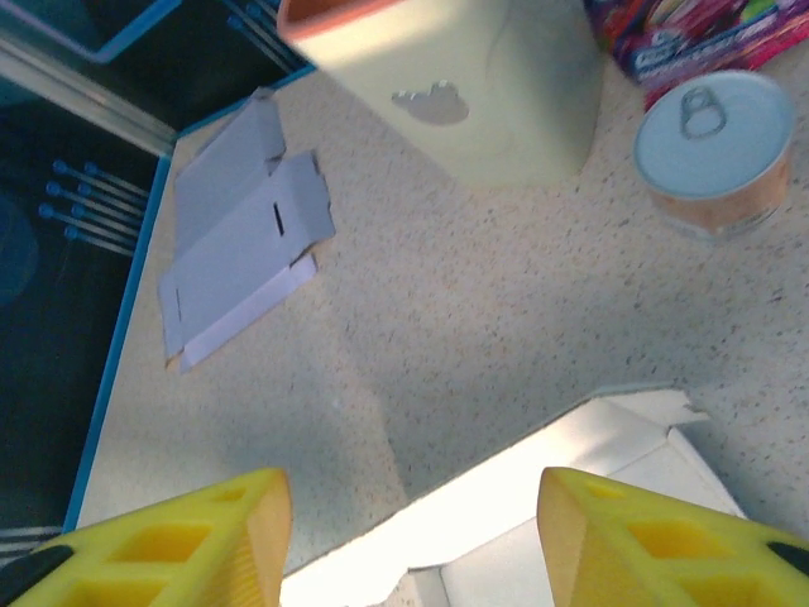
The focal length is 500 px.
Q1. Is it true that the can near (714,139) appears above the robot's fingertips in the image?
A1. Yes

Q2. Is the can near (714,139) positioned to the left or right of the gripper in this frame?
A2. Right

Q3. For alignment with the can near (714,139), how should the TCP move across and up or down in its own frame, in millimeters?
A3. Right by 164 mm, up by 37 mm

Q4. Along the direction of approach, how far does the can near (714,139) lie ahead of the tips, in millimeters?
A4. 210 mm

